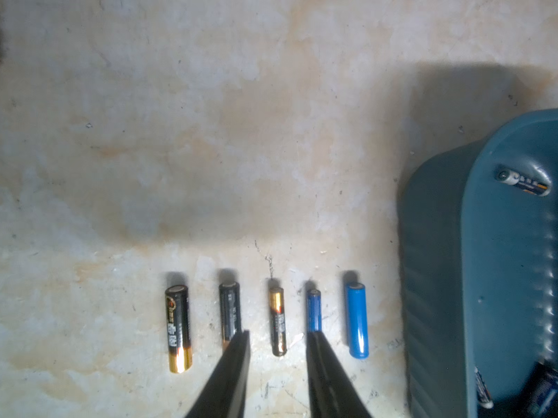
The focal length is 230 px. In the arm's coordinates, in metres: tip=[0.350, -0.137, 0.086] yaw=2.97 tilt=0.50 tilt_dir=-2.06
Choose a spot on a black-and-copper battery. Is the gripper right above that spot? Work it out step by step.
Black-and-copper battery: pixel (177, 292)
Where the gripper would land: (269, 288)
Offset right in the picture ~ -0.058 m
Offset up in the picture ~ 0.003 m
Picture right, in the arm's axes = (cos(yaw), sin(yaw)) = (cos(2.97), sin(2.97)) = (-0.985, 0.171)
Picture up, in the arm's axes = (-sin(yaw), cos(yaw)) = (-0.171, -0.985)
Move = offset right * picture right + offset up * picture up = -0.058 * (-0.985, 0.171) + 0.003 * (-0.171, -0.985) = (0.057, -0.013) m
Goal = tip + move = (0.350, -0.137) + (0.057, -0.013) = (0.407, -0.150) m
Length of the move = sqrt(0.057**2 + (-0.013)**2) = 0.058 m
Lined up (within 0.02 m)? 0.058 >= 0.02, so no
